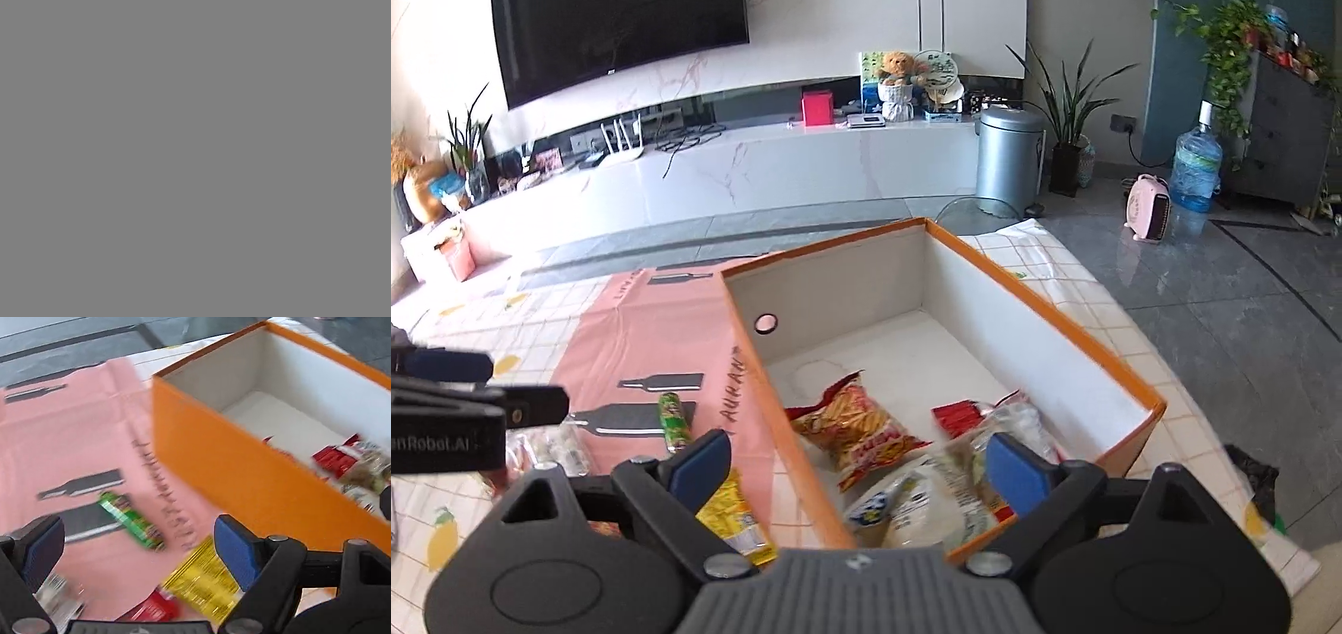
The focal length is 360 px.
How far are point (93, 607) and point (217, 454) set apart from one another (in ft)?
0.570

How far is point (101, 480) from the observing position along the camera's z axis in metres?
0.385

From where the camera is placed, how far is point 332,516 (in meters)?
0.266

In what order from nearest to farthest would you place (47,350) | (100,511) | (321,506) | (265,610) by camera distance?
(265,610), (321,506), (100,511), (47,350)

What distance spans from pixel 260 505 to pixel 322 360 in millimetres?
221

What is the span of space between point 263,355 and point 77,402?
265 millimetres

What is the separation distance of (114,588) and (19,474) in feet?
0.595

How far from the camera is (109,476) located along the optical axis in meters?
0.390

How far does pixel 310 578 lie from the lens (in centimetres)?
9.6

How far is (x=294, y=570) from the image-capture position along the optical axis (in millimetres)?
87

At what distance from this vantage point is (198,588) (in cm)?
29.7

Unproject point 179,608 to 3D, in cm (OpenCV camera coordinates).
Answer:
(-1.1, 11.3, 29.2)

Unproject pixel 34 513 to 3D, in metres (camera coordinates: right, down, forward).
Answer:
(-0.164, 0.042, 0.349)

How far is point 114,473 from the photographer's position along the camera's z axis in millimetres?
393

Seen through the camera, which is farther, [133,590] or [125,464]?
[125,464]

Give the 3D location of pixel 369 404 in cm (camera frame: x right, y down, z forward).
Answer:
(21.9, -8.1, 41.0)

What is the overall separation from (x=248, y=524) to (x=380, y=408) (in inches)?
8.77

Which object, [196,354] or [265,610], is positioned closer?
[265,610]

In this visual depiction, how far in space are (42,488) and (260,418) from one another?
0.284 meters

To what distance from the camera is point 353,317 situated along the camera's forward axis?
1.732 meters

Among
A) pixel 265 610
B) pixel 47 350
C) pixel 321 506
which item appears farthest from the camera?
pixel 47 350

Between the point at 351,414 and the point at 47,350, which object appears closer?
the point at 351,414

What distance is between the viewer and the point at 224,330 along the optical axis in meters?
1.514
